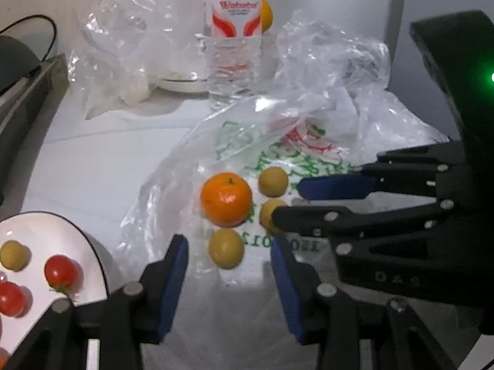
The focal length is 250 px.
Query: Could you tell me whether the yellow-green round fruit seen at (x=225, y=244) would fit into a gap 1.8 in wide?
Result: yes
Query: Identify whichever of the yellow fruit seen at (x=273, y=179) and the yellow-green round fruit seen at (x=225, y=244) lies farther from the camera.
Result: yellow fruit
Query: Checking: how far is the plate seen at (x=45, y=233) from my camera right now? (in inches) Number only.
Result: 6.2
